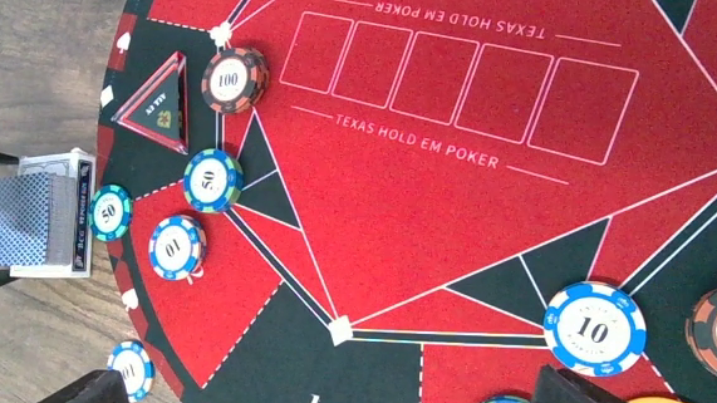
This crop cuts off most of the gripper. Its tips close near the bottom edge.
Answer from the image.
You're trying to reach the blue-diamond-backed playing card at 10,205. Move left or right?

left

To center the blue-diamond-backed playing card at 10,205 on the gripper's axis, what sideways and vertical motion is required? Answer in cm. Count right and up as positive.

-22.2, -6.2

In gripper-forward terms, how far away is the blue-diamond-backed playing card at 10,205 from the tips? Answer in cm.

23.7

